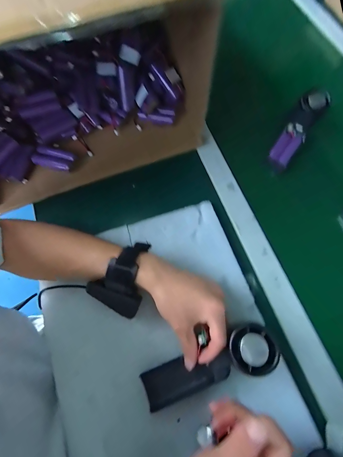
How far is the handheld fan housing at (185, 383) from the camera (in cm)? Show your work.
Edge pixels: (143, 385), (274, 342)
Physical size ≈ 16.2 cm
Size in pixels = √((274 - 143)² + (385 - 342)²) = 138 px
Focal length ≈ 230 px
Depth = focal length × physical size / size in pixels = 230 × 16.2 / 138 = 27.0 cm
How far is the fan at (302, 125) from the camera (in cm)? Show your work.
Edge pixels: (324, 90), (272, 166)
Physical size ≈ 16.9 cm
Size in pixels = √((324 - 272)² + (166 - 90)²) = 92 px
Depth = focal length × physical size / size in pixels = 230 × 16.9 / 92 = 42.2 cm
